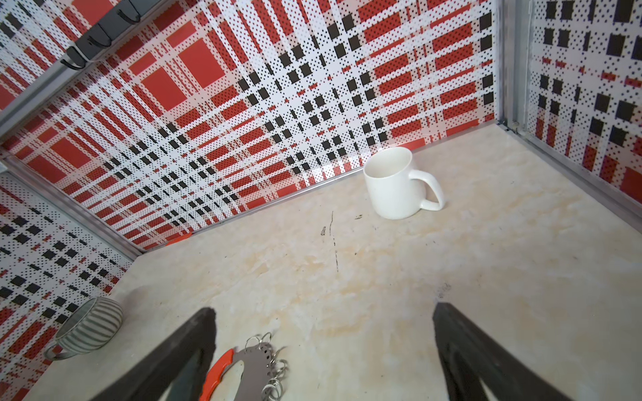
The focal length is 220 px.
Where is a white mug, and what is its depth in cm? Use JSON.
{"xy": [394, 184], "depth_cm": 33.9}
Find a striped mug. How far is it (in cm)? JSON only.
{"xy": [88, 327], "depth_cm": 47.2}
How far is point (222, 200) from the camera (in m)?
0.709
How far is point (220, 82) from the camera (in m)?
0.496
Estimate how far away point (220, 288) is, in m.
0.464
